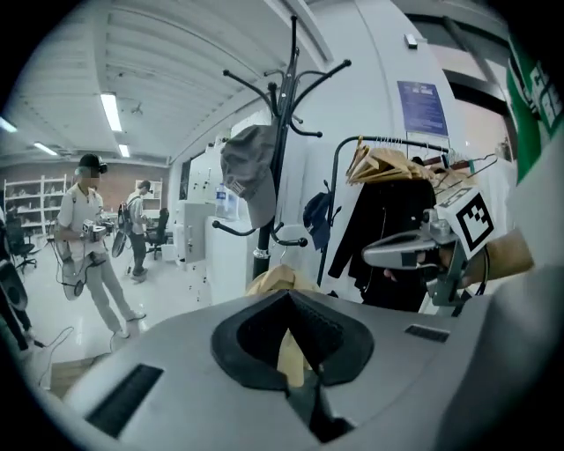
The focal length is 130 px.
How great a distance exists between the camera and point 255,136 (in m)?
0.29

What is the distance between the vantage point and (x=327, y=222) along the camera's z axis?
1.900 feet

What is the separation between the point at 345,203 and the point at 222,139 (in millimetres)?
1011

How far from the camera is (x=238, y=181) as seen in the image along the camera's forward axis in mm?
293

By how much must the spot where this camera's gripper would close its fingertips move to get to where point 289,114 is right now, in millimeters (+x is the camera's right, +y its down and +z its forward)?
(9, -361, 196)

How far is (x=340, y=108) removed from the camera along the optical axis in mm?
760

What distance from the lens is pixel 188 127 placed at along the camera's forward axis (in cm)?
201.9

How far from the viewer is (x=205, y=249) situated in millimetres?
861

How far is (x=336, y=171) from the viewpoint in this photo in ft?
2.09

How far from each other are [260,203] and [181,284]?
2229 millimetres

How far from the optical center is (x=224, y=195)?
0.82 m

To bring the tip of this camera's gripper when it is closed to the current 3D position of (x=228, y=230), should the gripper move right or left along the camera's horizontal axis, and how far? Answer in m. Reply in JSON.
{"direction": "left", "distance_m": 0.159}

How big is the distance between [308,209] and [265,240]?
1.068 feet

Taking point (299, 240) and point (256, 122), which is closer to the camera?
point (299, 240)

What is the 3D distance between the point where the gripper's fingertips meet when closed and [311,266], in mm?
917

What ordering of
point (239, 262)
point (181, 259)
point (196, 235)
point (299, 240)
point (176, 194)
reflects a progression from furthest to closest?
point (176, 194), point (181, 259), point (196, 235), point (239, 262), point (299, 240)

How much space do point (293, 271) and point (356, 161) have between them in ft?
2.03

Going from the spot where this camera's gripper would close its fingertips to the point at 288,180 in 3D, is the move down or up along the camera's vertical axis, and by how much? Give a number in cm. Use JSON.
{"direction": "up", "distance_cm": 32.1}

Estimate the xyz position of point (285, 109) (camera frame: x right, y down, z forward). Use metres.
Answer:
(0.005, -0.316, 0.296)

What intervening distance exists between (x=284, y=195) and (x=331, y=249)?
0.50 metres

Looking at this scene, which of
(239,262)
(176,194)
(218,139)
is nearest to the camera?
(239,262)

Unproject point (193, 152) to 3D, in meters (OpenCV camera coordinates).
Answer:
(-2.335, -1.874, 2.819)

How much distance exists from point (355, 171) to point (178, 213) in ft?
10.03

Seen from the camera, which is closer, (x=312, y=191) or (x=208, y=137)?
(x=312, y=191)

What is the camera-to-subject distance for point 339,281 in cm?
87.8

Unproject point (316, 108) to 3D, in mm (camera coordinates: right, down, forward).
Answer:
(273, -952, 867)

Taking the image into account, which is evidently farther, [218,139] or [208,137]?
[208,137]
